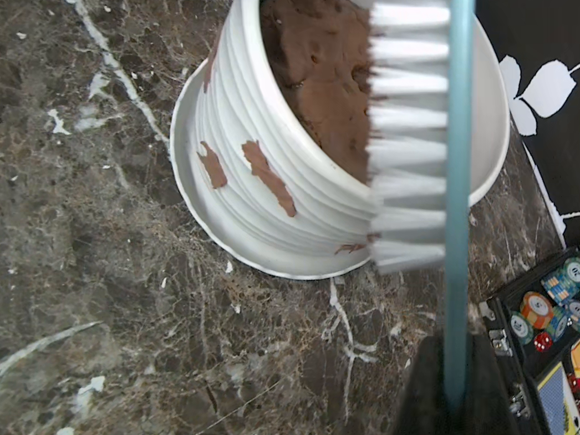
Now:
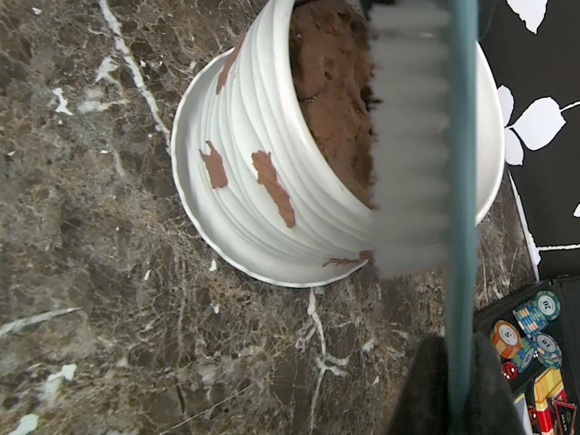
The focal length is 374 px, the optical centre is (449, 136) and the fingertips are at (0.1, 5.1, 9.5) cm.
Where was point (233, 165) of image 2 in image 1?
[228, 161]
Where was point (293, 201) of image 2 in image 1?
[289, 188]
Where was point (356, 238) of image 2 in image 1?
[362, 219]
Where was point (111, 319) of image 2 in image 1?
[133, 329]
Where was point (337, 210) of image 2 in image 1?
[337, 193]
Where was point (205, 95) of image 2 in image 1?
[197, 97]
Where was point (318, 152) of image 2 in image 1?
[303, 132]
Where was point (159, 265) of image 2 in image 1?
[175, 272]
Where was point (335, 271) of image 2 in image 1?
[350, 258]
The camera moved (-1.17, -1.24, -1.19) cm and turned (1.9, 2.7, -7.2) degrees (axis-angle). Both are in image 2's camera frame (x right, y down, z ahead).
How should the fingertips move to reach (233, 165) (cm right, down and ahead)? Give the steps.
Same point in image 1: (228, 161)
Lens distortion: small
Without the rotation = (228, 161) rotated by (-1.9, -2.7, 7.2) degrees = (201, 144)
Disparity in x = 201 − 233 = -32 px
Pixels from centre = 201 − 449 = -248 px
Depth = (focal length × move right − pixels from centre × move ahead) / disparity = (374 × (-1.17) − (-248) × (-1.19)) / (-32) = (-437.58 − 295.12) / (-32) = -732.7 / (-32) = 22.9 cm
Right of the camera ≈ -13.3 cm
Down from the camera ≈ 1.6 cm
From the fingertips = (right, down, depth) − fingertips = (-13.3, 1.6, 22.9) − (0.1, 5.1, 9.5) = (-13.4, -3.5, 13.4) cm
Would closing now pinch that exact spot? no
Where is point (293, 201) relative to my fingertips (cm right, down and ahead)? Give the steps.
Same point in image 1: (289, 188)
Lens distortion: small
Without the rotation = (289, 188) rotated by (-1.9, -2.7, 7.2) degrees = (261, 180)
Disparity in x = 261 − 293 = -32 px
Pixels from centre = 261 − 449 = -188 px
Depth = (focal length × move right − pixels from centre × move ahead) / disparity = (374 × (-1.17) − (-188) × (-1.19)) / (-32) = (-437.58 − 223.72) / (-32) = -661.3 / (-32) = 20.7 cm
Right of the camera ≈ -8.7 cm
Down from the camera ≈ 3.3 cm
From the fingertips = (right, down, depth) − fingertips = (-8.7, 3.3, 20.7) − (0.1, 5.1, 9.5) = (-8.8, -1.8, 11.2) cm
Would closing now pinch that exact spot? no
